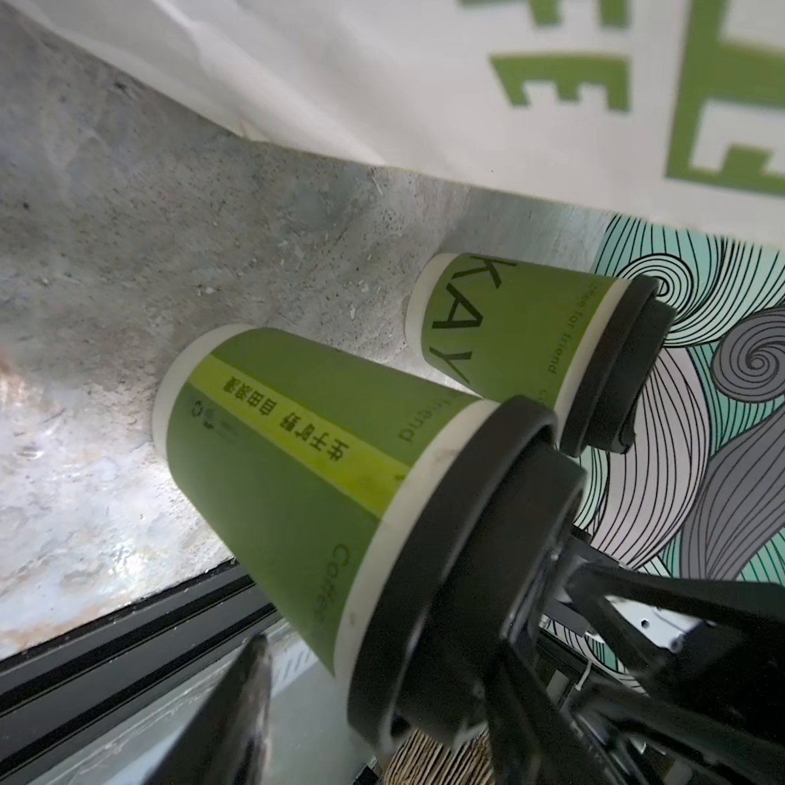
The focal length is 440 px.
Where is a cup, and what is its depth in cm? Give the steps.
Position in the image: (556, 336)
Edges: (406, 338), (650, 371)
Span in the image = sqrt((650 - 406)**2 + (371 - 338)**2) = 246 px
Physical span ~ 12.4 cm
Distance = focal length * physical span / span in the image = 440 * 12.4 / 246 = 22.2 cm
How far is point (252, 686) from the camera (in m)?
0.077
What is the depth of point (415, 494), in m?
0.093
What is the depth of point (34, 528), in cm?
12.9
